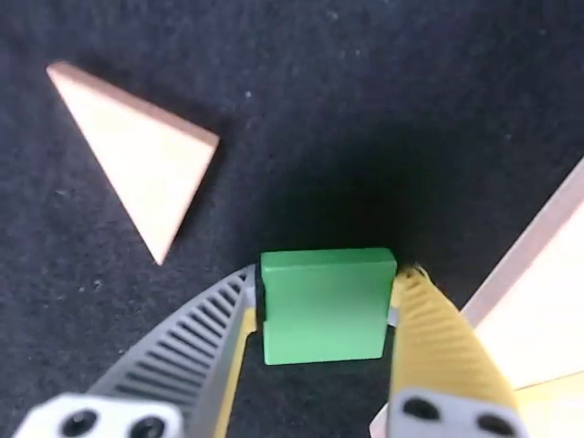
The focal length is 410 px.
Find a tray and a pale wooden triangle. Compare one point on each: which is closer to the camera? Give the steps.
Tray: at (538, 275), depth ≈ 10.7 cm
Pale wooden triangle: at (138, 155), depth ≈ 8.7 cm
Compare the depths: 8.7 < 10.7
Answer: pale wooden triangle
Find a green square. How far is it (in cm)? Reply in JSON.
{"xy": [324, 306], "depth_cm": 11.3}
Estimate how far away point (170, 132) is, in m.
0.08
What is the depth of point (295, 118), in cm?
9.1
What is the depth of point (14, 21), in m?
0.08
